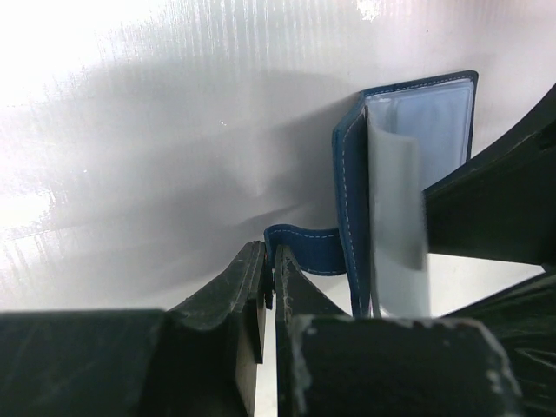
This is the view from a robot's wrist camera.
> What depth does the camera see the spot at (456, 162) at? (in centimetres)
About 20.6 centimetres from the camera.
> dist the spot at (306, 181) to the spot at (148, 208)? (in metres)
Straight line: 0.079 metres.
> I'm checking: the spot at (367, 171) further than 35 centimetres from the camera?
nope
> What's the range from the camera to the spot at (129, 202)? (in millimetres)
That's 152 millimetres.
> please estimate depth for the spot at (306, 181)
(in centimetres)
18.1 centimetres.
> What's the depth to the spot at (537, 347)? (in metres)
Roughly 0.098 metres from the viewpoint.
